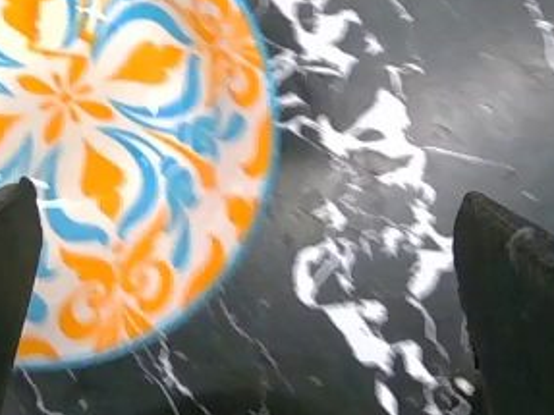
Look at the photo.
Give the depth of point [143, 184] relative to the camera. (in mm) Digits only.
223

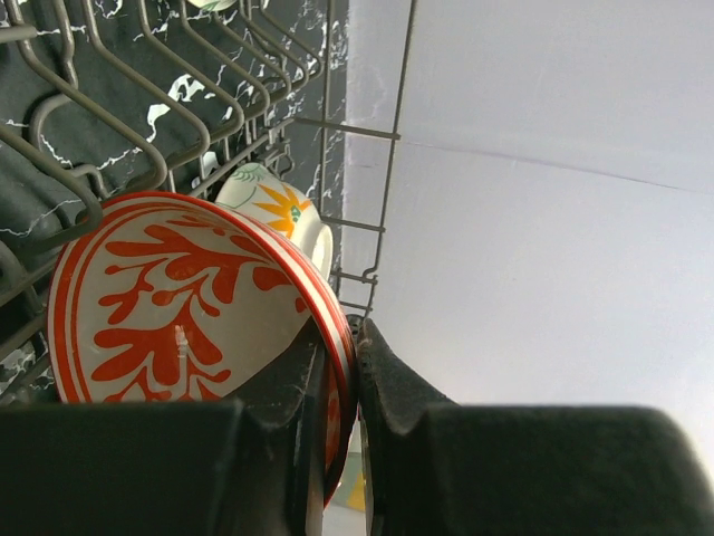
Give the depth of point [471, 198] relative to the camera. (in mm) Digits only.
638

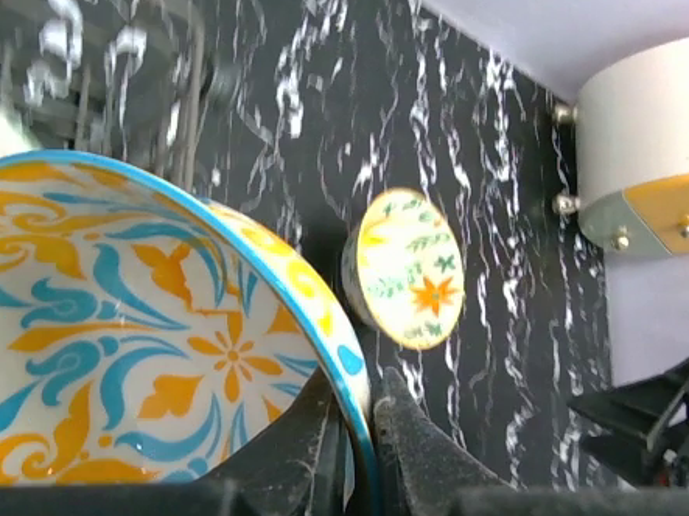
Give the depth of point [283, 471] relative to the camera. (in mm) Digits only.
80

